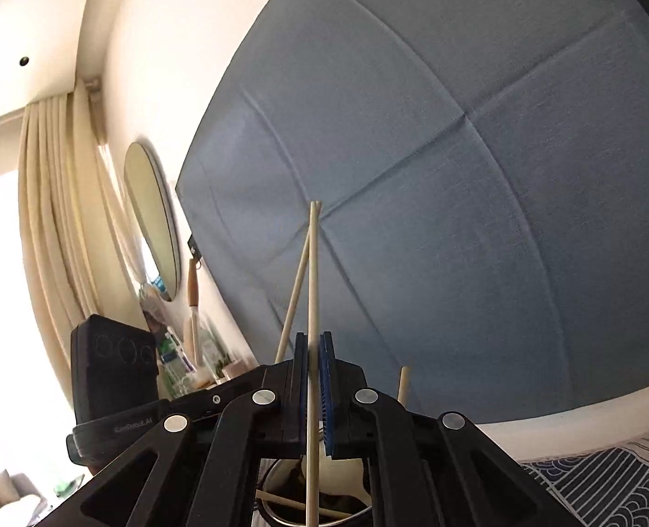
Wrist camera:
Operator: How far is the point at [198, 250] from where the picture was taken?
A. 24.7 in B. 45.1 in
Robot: A
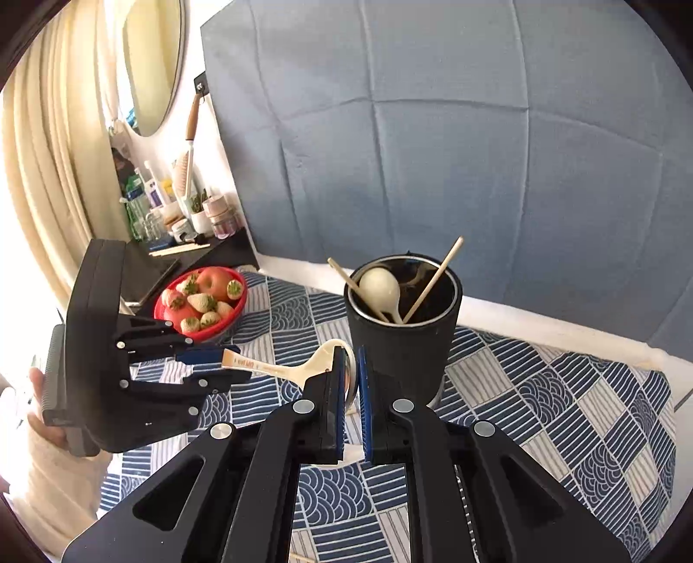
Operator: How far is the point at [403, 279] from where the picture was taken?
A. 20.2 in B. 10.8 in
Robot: B
